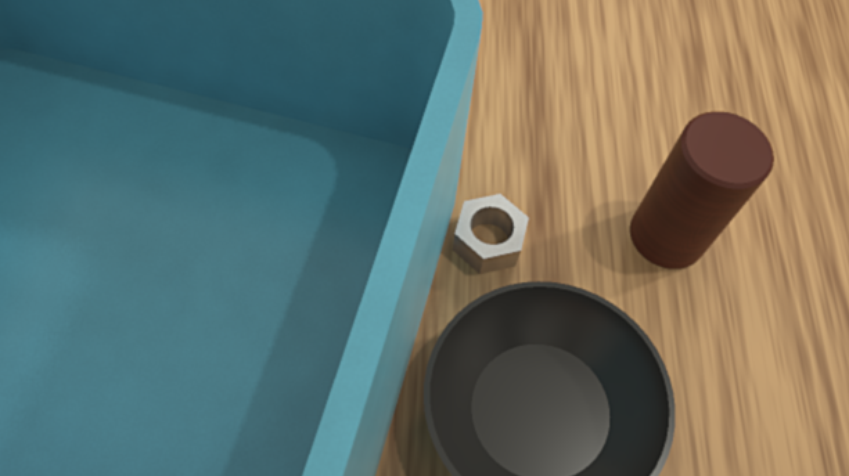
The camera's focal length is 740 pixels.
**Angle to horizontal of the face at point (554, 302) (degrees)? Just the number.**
52

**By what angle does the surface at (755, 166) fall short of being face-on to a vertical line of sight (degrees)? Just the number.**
0

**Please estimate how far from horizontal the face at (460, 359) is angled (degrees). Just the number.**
45

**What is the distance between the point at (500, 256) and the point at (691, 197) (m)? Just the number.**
0.07

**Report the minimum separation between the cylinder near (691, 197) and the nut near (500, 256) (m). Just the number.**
0.04

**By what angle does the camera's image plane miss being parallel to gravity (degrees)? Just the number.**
61

